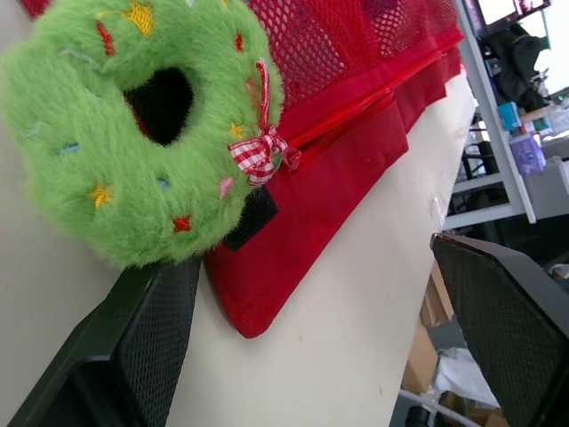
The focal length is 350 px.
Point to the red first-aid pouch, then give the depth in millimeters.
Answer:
(356, 132), 185 millimeters

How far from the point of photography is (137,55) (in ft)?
0.234

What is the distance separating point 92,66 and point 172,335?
5.6 cm

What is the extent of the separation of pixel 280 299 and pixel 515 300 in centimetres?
7.7

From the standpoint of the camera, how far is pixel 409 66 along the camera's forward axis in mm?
220

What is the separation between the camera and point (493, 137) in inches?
42.35

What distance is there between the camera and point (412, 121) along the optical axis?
285 mm

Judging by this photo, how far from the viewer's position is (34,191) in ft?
0.204

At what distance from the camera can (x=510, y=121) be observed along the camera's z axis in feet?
3.520

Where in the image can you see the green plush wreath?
[141,132]

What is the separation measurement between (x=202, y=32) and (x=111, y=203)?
4.6 centimetres

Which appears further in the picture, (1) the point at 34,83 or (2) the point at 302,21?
(2) the point at 302,21

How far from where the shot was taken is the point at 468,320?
0.085 metres

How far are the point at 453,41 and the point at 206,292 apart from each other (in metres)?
0.324

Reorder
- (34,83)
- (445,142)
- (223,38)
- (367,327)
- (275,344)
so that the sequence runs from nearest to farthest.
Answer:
(34,83)
(223,38)
(275,344)
(367,327)
(445,142)

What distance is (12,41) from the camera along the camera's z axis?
0.078 meters

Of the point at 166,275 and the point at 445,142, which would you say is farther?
the point at 445,142

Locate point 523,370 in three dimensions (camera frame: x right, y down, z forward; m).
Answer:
(0.044, 0.029, 0.065)

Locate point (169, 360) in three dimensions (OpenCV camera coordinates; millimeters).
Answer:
(-24, 30, 72)
